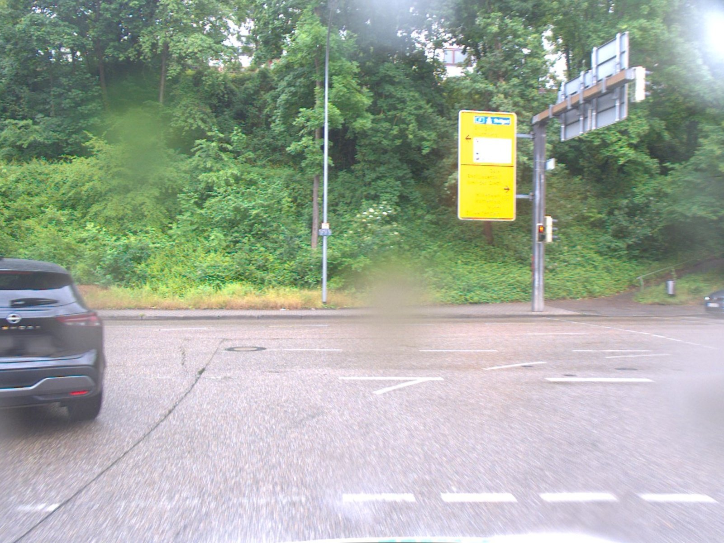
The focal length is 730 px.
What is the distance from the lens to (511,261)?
100ft

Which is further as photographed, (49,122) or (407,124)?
(49,122)

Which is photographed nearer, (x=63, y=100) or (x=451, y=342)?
(x=451, y=342)

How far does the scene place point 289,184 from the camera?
3318 cm

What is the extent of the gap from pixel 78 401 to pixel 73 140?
32067 mm

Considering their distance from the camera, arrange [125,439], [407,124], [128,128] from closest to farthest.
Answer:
[125,439] < [407,124] < [128,128]

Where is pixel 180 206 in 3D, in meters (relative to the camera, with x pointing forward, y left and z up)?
(31.12, 7.61, 2.61)

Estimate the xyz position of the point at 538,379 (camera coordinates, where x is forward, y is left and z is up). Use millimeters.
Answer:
(10444, -2549, -1489)

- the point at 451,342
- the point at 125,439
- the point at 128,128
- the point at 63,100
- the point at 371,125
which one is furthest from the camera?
the point at 63,100

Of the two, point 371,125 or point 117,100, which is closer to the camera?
point 371,125

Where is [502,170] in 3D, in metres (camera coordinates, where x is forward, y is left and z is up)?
(24.79, -4.79, 3.29)

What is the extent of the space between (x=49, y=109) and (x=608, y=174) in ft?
94.0

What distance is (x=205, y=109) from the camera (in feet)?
118

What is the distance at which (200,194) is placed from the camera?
31850mm

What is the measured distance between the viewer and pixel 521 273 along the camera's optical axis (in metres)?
29.5

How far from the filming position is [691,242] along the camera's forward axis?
3430 centimetres

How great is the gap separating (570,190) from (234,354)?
85.4 feet

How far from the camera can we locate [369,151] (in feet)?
108

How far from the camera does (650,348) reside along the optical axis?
46.5ft

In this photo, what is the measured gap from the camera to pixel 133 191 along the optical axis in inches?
1184

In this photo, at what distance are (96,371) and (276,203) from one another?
23.1 metres

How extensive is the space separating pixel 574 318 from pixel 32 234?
21.7m

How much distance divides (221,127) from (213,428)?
111 feet
